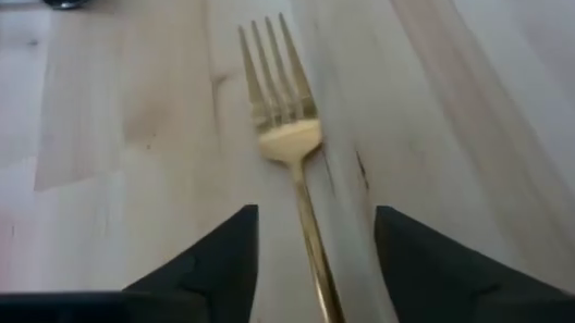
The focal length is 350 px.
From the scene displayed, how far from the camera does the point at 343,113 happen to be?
14.2cm

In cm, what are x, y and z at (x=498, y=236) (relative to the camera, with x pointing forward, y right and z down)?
(11.5, 6.9, 2.5)

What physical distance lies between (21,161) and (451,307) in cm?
18.5

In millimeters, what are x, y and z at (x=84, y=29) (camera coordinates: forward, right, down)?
(190, -111, -72)

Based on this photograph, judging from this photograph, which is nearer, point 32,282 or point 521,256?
point 521,256

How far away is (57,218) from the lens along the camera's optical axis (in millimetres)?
147

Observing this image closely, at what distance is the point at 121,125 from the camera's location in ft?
0.526

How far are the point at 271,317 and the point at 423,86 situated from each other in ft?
0.341

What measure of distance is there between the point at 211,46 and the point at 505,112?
0.129 metres

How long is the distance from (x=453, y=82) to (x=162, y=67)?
0.428 feet

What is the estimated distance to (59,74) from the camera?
0.180 metres

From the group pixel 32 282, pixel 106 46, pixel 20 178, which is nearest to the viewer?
pixel 32 282

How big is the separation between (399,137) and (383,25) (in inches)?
2.20

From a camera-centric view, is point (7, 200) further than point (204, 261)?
Yes

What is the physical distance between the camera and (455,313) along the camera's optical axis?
0.214 ft

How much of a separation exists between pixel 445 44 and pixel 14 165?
0.201m

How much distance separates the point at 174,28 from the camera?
0.178m

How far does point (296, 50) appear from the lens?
159mm

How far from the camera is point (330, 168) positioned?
134 mm

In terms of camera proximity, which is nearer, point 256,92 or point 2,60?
point 256,92

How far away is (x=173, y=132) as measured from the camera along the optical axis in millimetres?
154

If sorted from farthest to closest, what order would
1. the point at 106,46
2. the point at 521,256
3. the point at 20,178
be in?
the point at 106,46
the point at 20,178
the point at 521,256

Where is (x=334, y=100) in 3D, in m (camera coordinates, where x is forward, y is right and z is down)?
(0.145, 0.019, -0.025)
